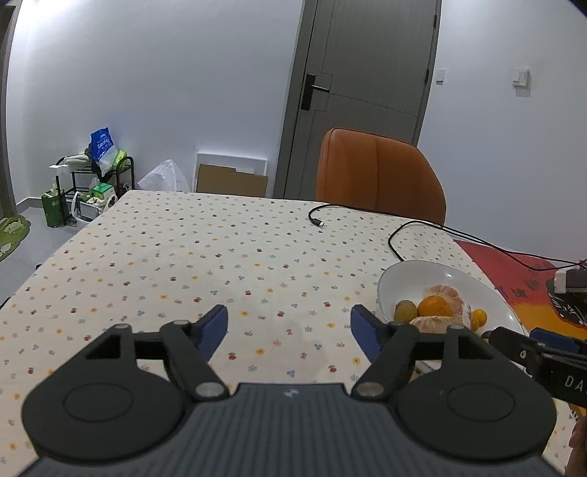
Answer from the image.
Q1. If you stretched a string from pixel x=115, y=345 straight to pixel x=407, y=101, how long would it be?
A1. 1.88 m

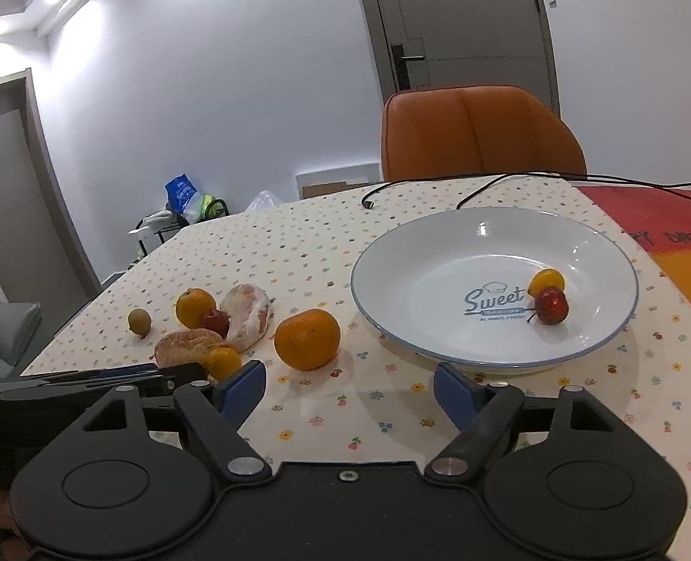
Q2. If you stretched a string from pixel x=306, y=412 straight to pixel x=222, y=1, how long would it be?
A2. 2.03 m

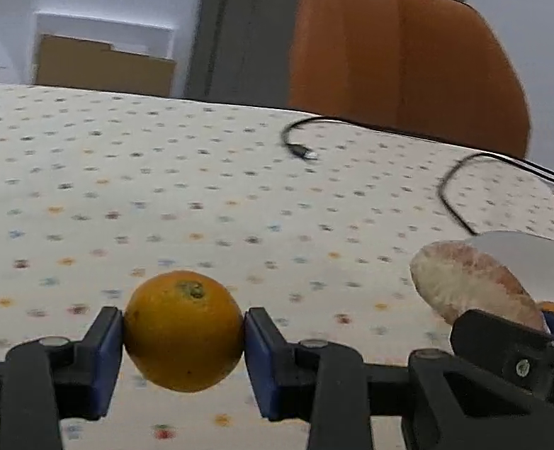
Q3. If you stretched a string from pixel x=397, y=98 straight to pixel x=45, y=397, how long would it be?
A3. 0.72 m

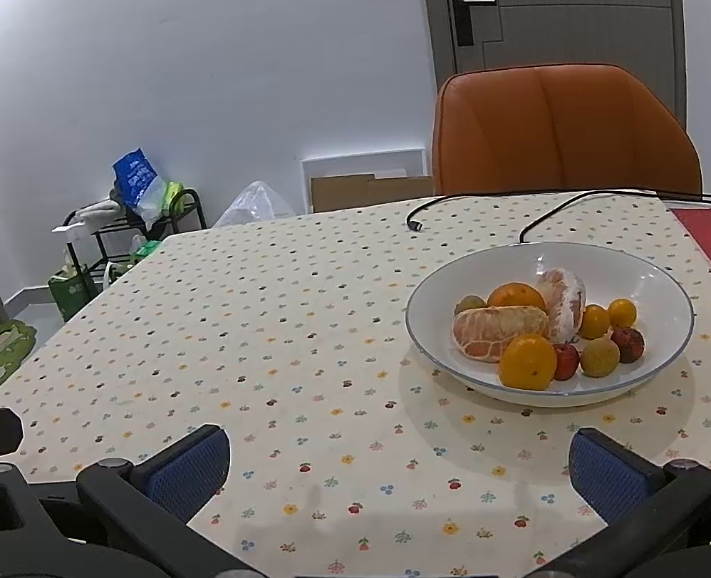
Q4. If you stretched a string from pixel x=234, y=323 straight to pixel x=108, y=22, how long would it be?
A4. 1.96 m

